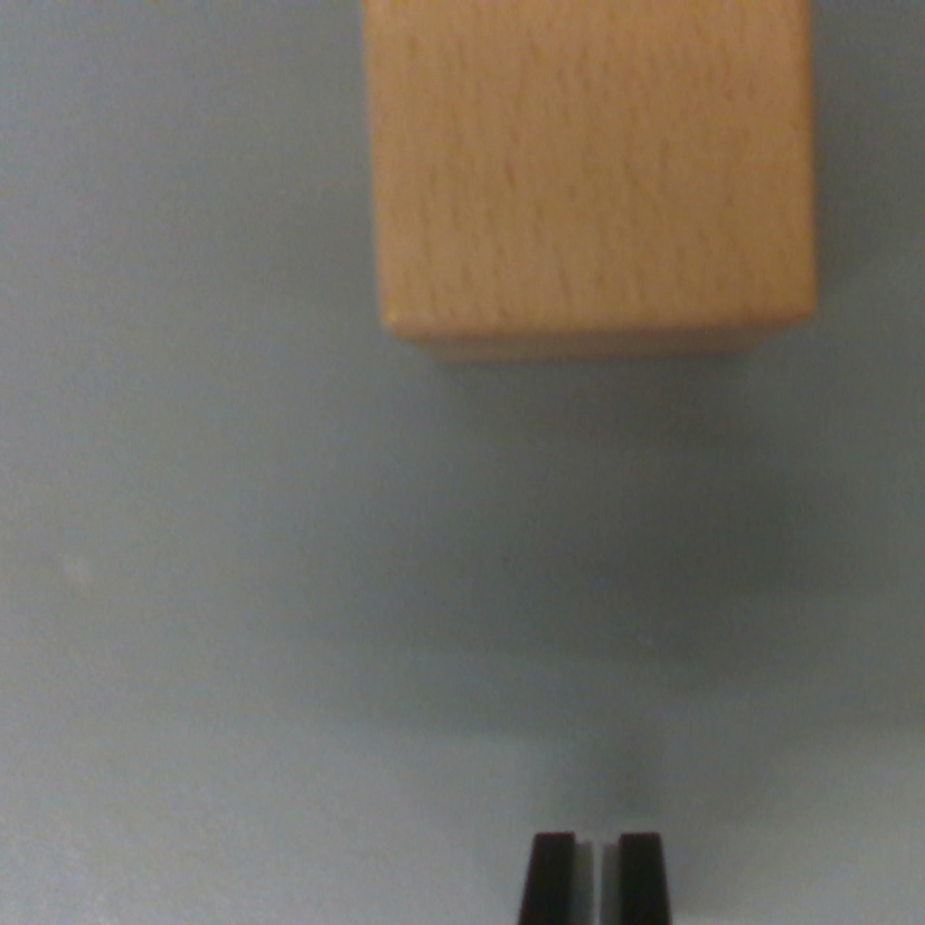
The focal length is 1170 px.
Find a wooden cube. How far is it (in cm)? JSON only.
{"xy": [590, 164], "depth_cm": 11.7}
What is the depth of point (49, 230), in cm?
15.7
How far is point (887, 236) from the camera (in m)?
0.16
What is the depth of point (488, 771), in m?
0.16
